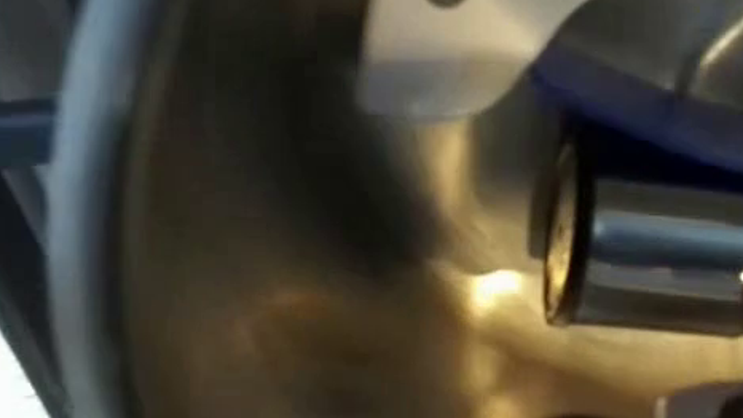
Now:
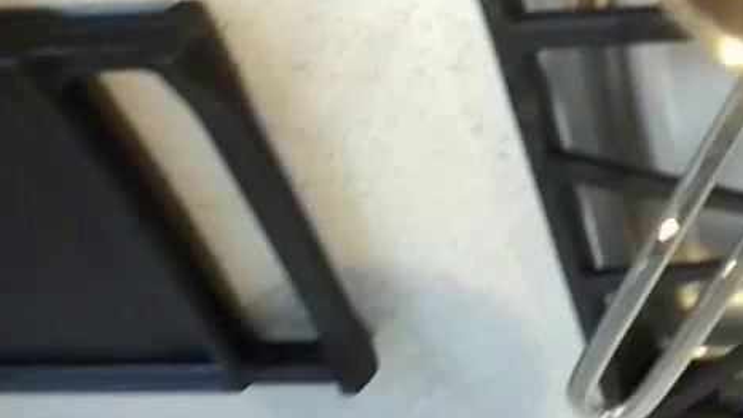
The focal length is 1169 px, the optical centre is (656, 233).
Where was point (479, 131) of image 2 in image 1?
out of view
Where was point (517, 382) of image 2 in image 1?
out of view
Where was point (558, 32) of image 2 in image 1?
out of view
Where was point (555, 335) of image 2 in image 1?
out of view
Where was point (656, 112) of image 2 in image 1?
out of view
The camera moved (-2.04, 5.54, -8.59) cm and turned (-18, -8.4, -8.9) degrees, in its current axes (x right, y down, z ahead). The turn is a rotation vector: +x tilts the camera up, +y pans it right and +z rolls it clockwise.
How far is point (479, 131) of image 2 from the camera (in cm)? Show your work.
Same point in image 1: out of view, so can't triangulate
Estimated depth ≈ 47.3 cm
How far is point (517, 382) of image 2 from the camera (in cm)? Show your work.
Same point in image 1: out of view, so can't triangulate
Estimated depth ≈ 60.5 cm
